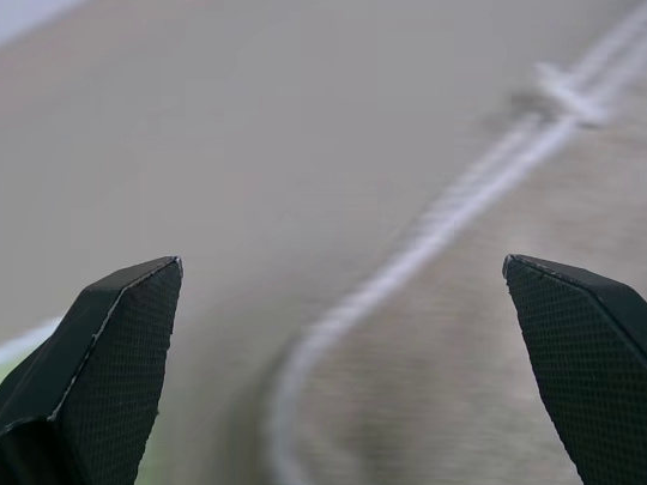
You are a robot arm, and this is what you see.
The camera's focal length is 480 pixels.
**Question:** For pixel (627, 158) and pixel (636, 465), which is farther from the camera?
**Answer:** Pixel (627, 158)

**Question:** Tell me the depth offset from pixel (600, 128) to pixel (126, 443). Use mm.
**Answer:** Around -145 millimetres

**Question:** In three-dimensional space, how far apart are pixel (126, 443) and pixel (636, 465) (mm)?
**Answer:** Around 73 millimetres

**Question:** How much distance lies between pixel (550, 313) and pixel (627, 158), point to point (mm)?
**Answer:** Around 150 millimetres

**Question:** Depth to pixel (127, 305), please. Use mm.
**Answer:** Around 74 millimetres

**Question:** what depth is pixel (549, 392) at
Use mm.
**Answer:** Around 91 millimetres

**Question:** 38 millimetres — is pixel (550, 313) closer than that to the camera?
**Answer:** Nope

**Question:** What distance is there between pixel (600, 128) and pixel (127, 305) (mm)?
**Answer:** Around 221 millimetres

